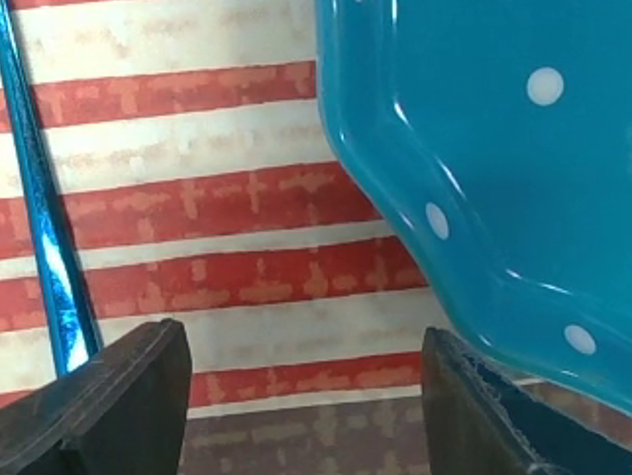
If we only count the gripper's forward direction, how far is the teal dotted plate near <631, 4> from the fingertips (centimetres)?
5.4 centimetres
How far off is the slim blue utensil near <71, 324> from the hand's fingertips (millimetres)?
55 millimetres
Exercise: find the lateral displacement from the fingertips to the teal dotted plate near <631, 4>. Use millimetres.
right by 66 millimetres
